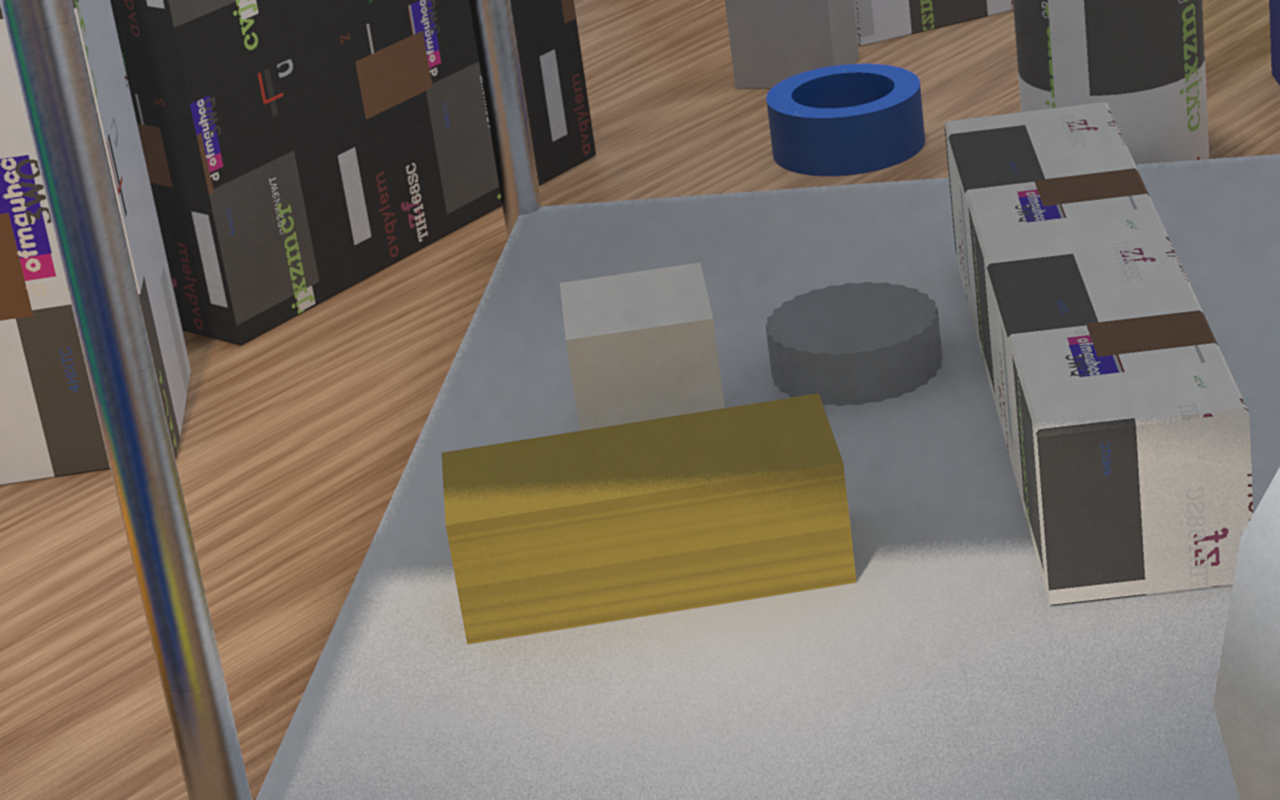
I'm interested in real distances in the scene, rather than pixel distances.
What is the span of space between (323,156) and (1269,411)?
0.964 feet

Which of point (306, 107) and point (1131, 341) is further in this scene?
point (306, 107)

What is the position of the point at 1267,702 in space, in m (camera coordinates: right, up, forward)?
(0.079, -0.038, 0.351)

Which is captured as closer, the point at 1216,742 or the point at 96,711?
the point at 1216,742

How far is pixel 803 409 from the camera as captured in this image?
605mm

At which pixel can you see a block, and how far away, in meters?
[647,518], 0.581 meters

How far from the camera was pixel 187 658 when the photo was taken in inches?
19.92

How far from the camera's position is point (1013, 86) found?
90.1cm

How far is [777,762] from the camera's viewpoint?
534 millimetres

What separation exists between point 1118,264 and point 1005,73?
0.30 metres

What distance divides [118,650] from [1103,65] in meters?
0.32

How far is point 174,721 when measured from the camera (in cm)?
51.3

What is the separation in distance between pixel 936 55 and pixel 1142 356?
14.66 inches

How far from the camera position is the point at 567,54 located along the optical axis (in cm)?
87.2

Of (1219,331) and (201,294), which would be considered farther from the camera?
(201,294)

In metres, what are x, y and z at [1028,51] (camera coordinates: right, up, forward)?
(0.110, 0.099, 0.794)

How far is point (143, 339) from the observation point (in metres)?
0.48

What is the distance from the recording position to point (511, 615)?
58.8cm
